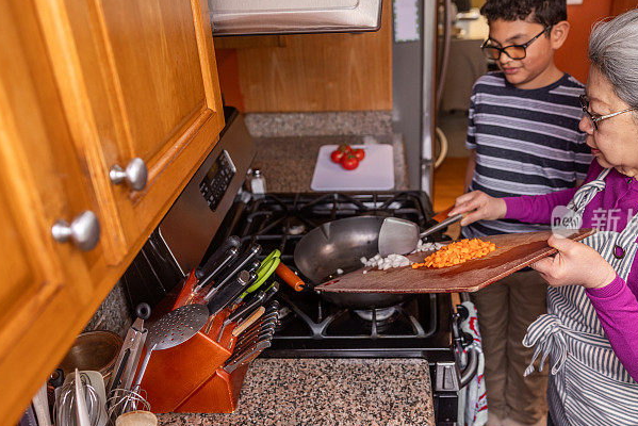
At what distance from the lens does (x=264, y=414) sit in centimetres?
104

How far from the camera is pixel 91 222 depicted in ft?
1.71

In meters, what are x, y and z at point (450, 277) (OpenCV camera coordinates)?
(0.28, 0.14, 1.11)

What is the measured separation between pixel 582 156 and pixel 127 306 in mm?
1422

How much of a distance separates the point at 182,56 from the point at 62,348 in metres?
0.51

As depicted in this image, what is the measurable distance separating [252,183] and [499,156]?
876 millimetres

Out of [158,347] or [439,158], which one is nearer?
[158,347]

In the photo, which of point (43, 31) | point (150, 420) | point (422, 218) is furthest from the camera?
point (422, 218)

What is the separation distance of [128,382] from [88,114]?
519 millimetres

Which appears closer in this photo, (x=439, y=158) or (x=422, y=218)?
(x=422, y=218)

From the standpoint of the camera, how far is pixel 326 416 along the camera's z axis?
3.36 feet

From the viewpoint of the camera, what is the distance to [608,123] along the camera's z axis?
1020 mm

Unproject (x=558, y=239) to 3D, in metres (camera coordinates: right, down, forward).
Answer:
(0.47, 0.05, 1.00)

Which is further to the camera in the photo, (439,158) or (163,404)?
(439,158)

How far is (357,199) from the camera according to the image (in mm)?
1815

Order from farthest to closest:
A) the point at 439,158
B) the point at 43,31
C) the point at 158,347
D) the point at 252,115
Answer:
the point at 439,158 → the point at 252,115 → the point at 158,347 → the point at 43,31

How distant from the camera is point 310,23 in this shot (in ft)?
3.59

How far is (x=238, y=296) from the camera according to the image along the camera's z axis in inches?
42.6

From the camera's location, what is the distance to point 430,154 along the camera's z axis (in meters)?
2.71

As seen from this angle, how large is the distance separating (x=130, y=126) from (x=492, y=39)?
1376 millimetres

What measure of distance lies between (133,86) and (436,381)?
821 millimetres

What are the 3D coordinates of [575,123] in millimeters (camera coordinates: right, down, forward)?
(839, -294, 1676)

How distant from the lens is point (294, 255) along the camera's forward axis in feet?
4.61
